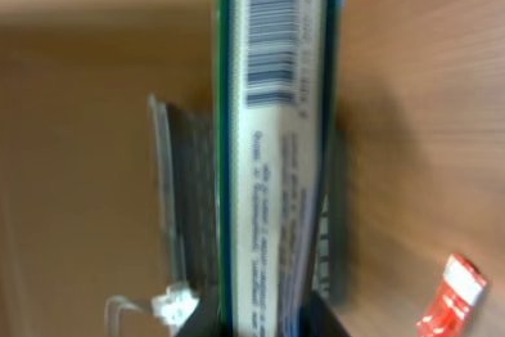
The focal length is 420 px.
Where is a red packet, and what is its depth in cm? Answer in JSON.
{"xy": [441, 324], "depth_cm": 44.2}
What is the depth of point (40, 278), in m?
0.890
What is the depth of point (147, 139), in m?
0.907
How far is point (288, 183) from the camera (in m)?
0.076
